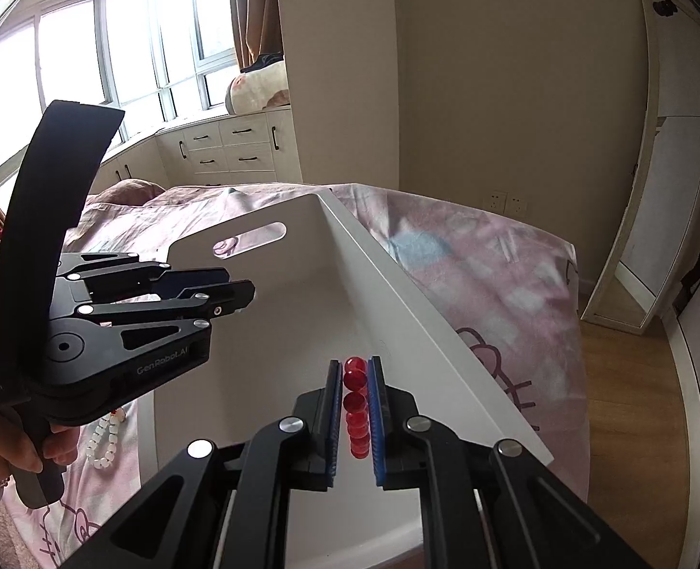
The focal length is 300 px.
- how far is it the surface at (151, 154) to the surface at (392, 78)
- They're about 183.7 cm apart.
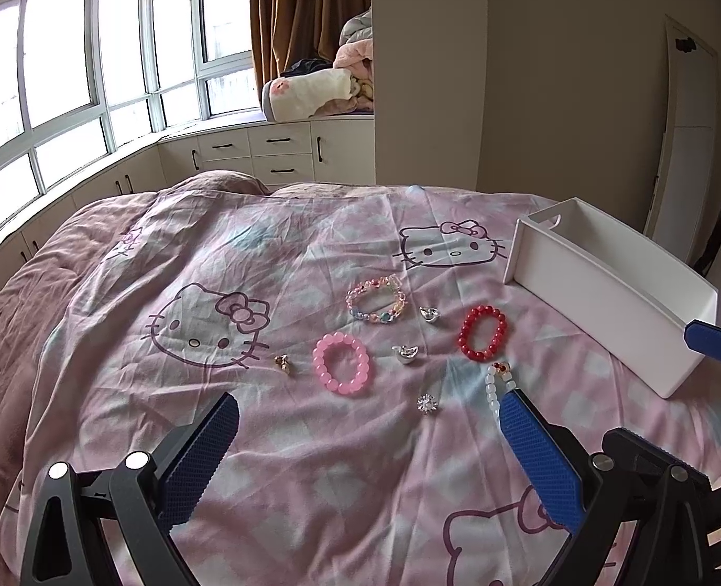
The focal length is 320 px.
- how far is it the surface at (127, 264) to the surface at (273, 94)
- They're about 125.8 cm apart.
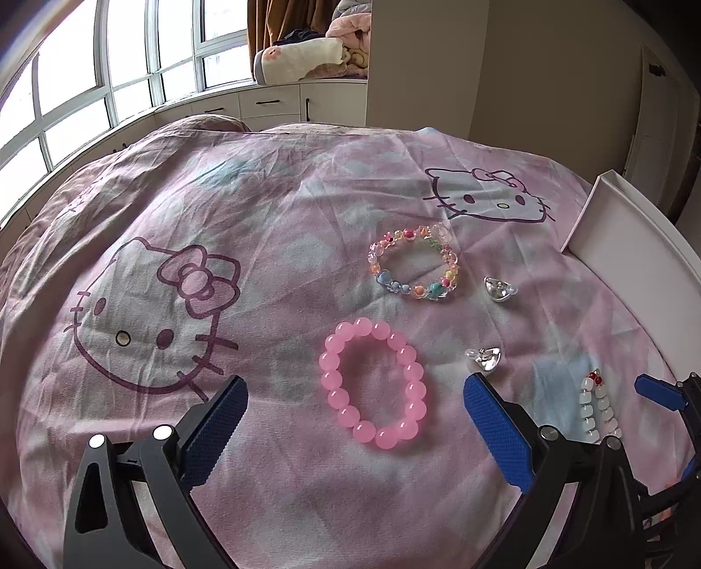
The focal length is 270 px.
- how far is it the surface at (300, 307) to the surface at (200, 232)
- They're about 12.3 cm apart.
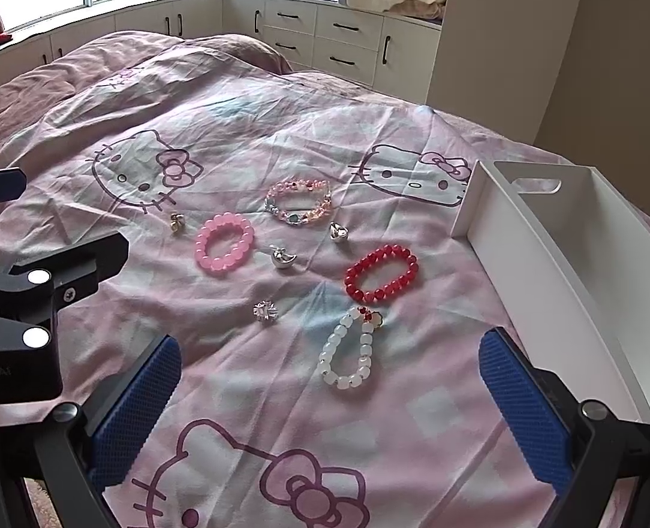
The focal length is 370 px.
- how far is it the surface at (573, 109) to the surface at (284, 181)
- They're about 94.4 cm apart.
